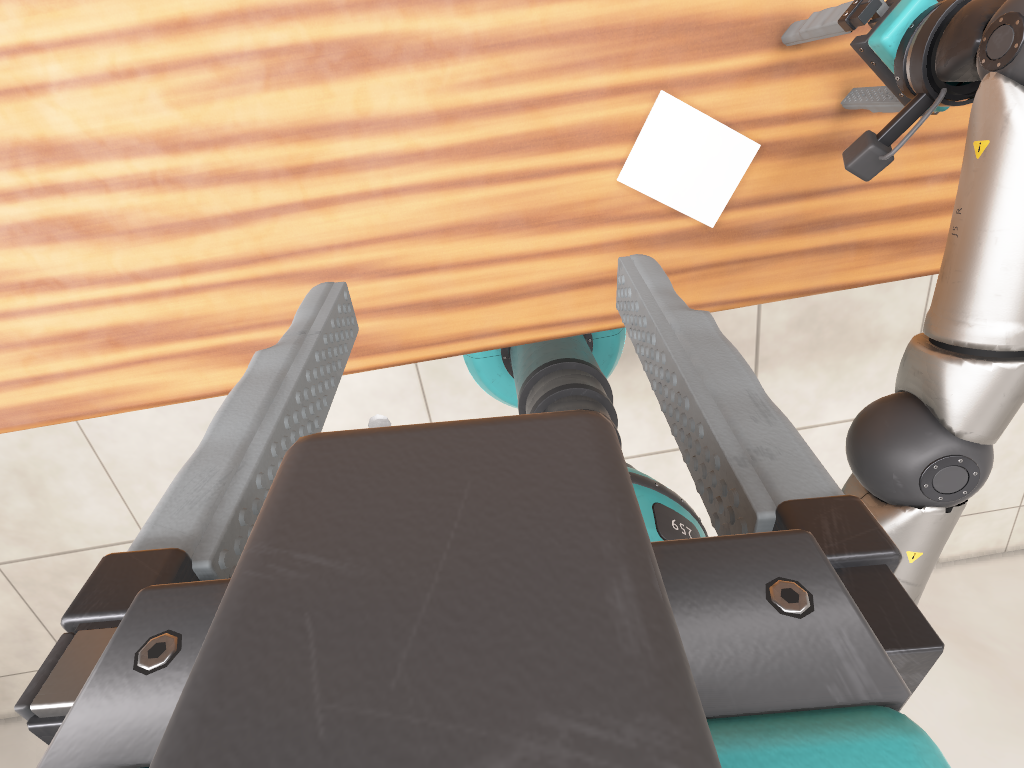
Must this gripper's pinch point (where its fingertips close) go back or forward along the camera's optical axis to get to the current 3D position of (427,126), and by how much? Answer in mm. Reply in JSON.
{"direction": "forward", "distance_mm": 360}

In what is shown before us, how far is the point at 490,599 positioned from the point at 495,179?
1.842ft

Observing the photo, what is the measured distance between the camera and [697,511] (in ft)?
6.15

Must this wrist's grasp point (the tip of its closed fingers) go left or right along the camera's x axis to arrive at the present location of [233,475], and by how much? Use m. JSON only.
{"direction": "left", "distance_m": 0.041}

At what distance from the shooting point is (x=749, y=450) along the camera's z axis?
90 mm

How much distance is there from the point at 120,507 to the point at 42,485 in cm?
22.1

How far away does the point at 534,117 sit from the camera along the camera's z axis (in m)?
0.53

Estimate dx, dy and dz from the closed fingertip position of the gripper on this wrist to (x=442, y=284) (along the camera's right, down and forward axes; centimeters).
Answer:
(-6.8, -8.2, 42.8)

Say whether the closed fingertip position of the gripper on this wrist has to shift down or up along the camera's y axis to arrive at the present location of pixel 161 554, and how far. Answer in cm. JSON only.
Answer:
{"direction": "down", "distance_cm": 5.2}

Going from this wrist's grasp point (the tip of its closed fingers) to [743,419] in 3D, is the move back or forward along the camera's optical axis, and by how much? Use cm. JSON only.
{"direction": "back", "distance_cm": 7.0}

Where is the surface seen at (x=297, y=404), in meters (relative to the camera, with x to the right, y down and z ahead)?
(-0.046, 0.004, 0.117)

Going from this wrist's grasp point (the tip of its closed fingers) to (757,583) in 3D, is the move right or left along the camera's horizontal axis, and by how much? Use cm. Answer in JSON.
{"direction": "right", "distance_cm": 3.5}

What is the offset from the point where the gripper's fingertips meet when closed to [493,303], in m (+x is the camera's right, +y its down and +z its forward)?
(-0.012, -0.063, 0.442)

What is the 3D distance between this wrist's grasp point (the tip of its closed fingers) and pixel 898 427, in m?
0.37

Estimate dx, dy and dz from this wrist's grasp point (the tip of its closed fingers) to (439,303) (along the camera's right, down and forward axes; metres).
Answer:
(-0.072, -0.062, 0.438)

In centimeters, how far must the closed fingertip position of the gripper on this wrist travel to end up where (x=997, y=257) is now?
35.8

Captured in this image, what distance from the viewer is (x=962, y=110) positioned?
55.2 cm

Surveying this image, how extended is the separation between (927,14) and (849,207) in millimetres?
238

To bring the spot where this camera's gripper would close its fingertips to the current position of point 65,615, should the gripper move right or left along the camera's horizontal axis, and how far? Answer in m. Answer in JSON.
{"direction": "left", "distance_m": 0.050}

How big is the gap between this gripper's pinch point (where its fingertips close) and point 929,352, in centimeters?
36.5
